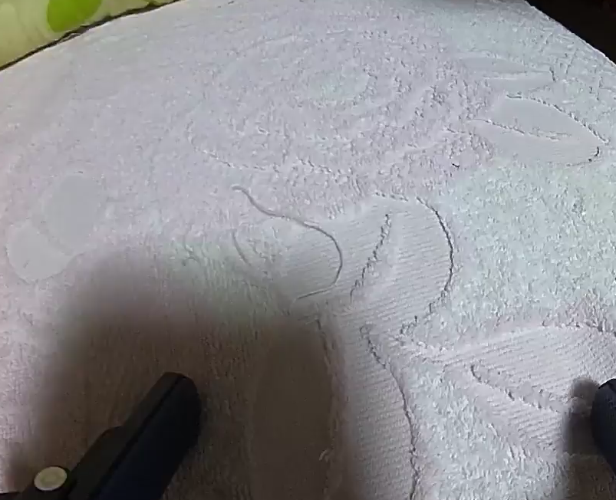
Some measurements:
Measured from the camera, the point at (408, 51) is 0.226 m away.
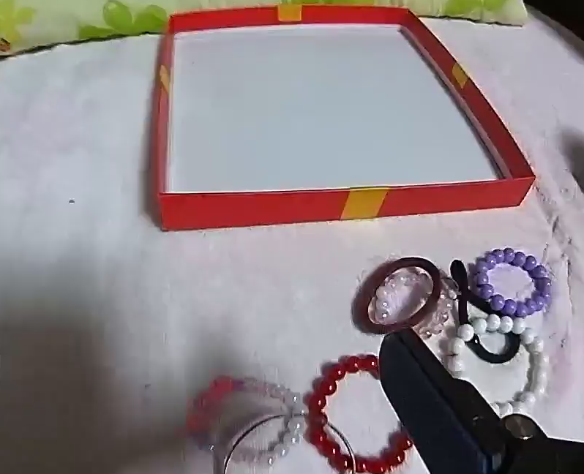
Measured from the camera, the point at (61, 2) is 0.382 m away.
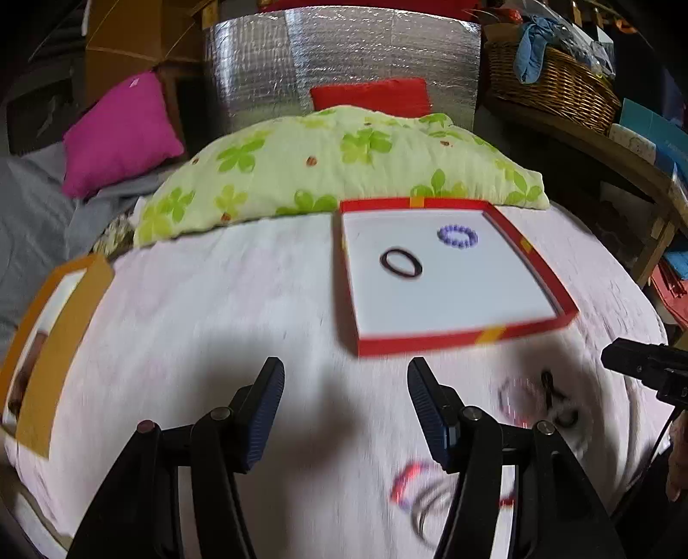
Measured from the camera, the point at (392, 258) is 0.324 m away.
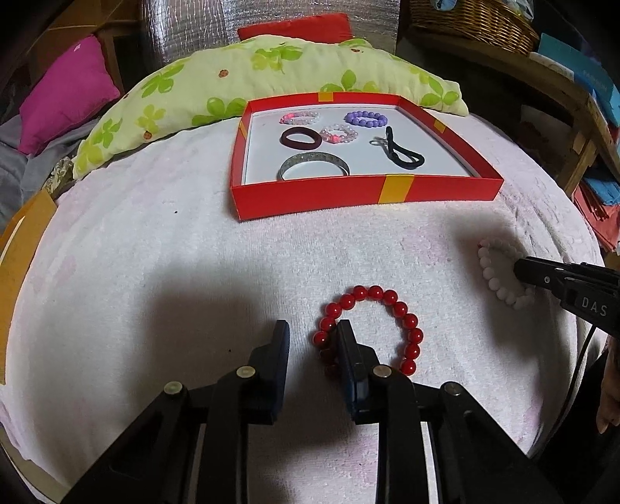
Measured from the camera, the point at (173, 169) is 0.243 m away.
